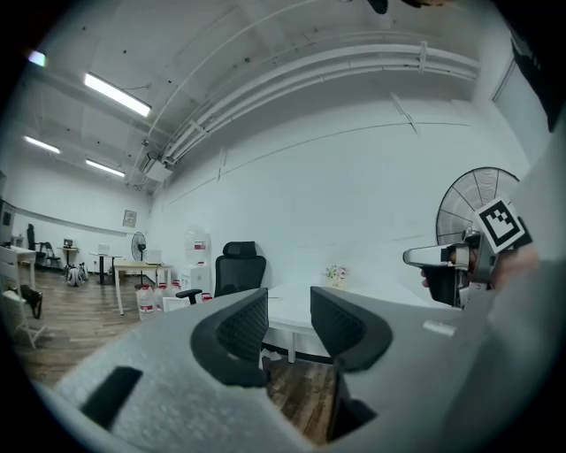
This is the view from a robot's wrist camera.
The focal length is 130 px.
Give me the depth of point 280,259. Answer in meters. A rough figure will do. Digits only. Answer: 1.2
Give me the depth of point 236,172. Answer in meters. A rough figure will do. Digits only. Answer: 1.7
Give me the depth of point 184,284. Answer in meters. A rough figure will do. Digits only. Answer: 1.4
